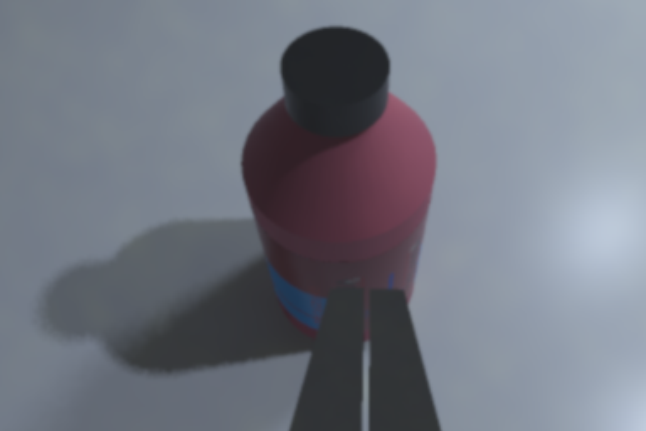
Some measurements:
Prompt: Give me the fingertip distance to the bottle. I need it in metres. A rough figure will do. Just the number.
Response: 0.06

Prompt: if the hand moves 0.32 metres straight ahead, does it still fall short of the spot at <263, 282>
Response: no

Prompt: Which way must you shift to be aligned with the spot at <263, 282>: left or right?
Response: left

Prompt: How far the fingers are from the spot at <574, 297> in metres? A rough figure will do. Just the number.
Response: 0.19

